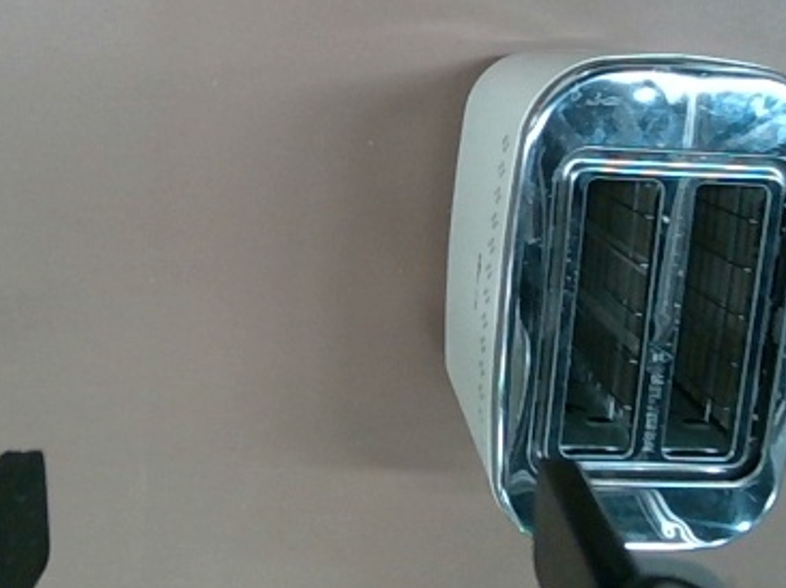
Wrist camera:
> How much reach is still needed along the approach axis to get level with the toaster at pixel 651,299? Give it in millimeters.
About 242 mm.
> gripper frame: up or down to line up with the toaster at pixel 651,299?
Move the gripper down.
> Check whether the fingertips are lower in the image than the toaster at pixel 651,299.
Yes.
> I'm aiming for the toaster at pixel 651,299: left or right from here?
I'd say right.
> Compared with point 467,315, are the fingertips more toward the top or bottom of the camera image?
The fingertips are closer to the bottom edge than point 467,315.
